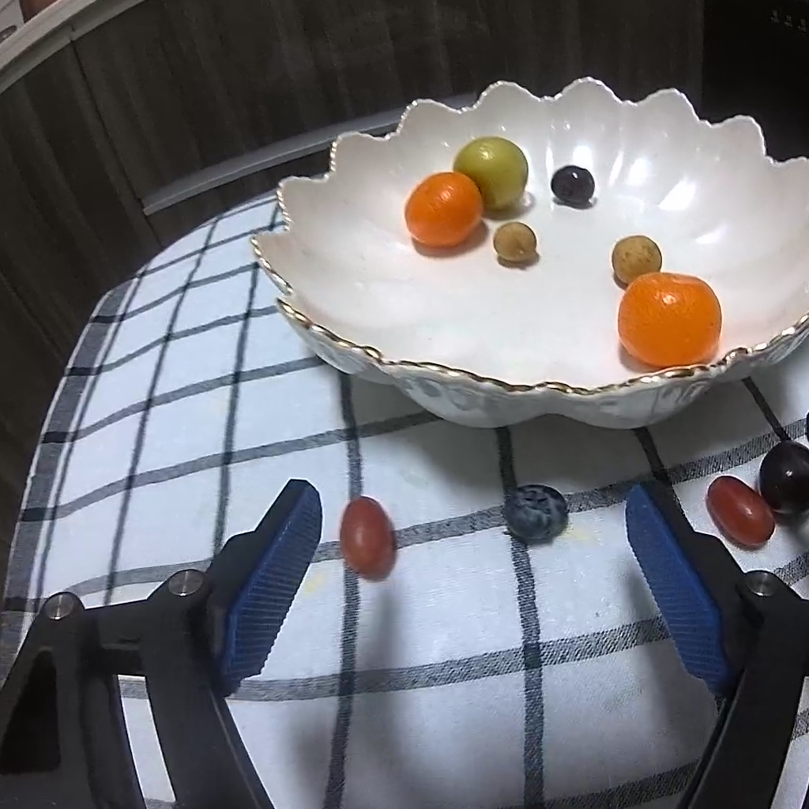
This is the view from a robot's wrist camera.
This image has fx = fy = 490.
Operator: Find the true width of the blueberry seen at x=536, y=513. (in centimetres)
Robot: About 2.3 cm
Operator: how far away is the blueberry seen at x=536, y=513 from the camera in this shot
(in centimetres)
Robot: About 15.5 cm
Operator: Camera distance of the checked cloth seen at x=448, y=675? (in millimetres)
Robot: About 131 mm
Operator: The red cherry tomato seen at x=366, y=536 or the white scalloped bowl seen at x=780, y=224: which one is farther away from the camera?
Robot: The white scalloped bowl
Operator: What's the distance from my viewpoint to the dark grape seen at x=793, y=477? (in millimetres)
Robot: About 138 mm
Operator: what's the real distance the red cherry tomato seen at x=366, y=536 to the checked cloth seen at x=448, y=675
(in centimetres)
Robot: About 5.5 cm
